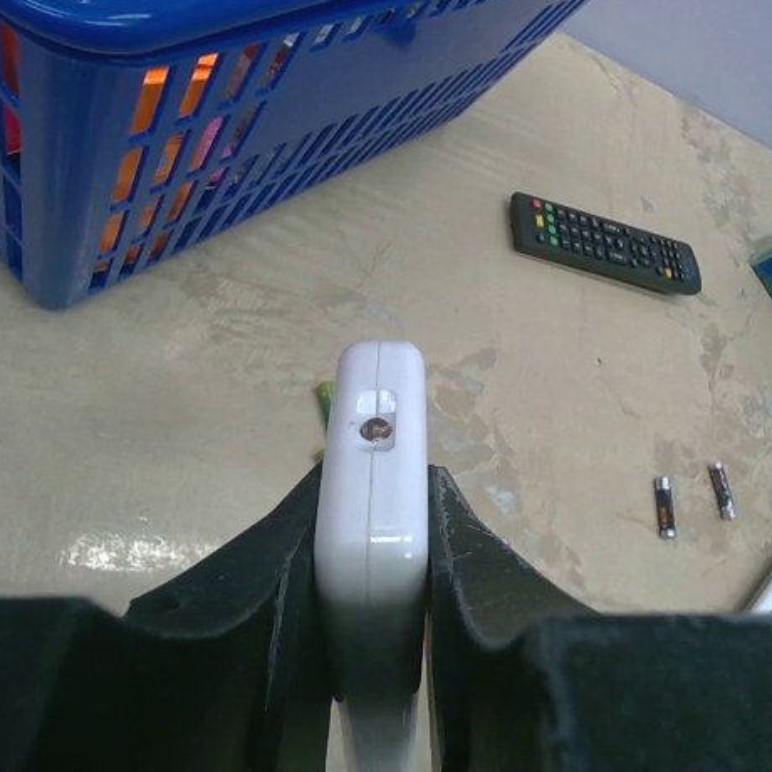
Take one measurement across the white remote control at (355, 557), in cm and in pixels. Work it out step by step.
Physical size: about 1.6 cm
Opposite edges: (316, 557), (427, 557)
Apparent size = 427 - 316 = 111 px
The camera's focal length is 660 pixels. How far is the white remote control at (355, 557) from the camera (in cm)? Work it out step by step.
Depth = focal length * physical size / apparent size = 660 * 1.6 / 111 = 9.5 cm
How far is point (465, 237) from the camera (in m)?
0.45
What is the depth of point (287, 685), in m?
0.08
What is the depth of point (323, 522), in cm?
9.6
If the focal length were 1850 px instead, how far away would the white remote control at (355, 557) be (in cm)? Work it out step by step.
Depth = focal length * physical size / apparent size = 1850 * 1.6 / 111 = 26.7 cm
